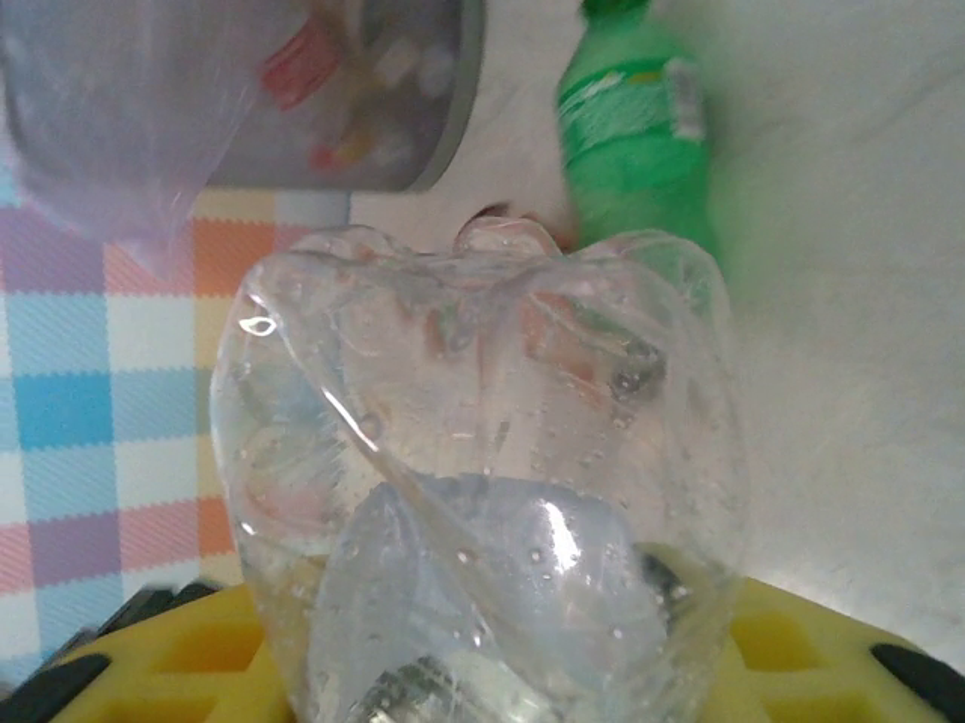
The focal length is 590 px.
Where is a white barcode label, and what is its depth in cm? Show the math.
Location: (682, 76)
Edge pixels: (680, 60), (692, 139)
Apparent size = sqrt((692 - 680)**2 + (139 - 60)**2) = 80 px
Real size ~ 3.3 cm
Distance = focal length * real size / apparent size = 590 * 3.3 / 80 = 24.3 cm
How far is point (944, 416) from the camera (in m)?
0.188
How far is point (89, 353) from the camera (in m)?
0.640
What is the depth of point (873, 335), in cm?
20.5
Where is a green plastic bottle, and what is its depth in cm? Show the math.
Location: (631, 98)
Edge pixels: (562, 137), (704, 123)
Apparent size = sqrt((704 - 562)**2 + (137 - 123)**2) = 143 px
Real size ~ 5.7 cm
Distance = focal length * real size / apparent size = 590 * 5.7 / 143 = 23.5 cm
